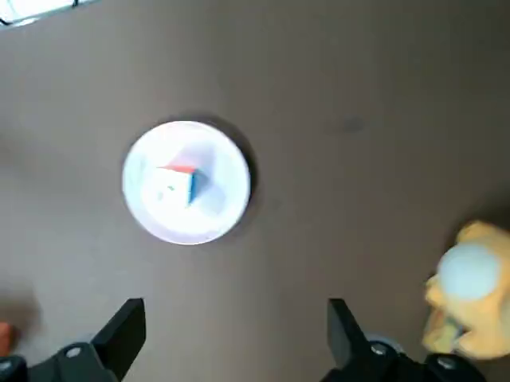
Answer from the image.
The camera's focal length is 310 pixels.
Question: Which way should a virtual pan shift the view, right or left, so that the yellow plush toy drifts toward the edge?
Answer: left

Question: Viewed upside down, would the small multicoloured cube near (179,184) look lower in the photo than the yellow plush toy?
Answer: yes

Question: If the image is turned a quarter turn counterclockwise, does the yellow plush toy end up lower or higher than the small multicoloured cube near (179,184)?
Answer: higher

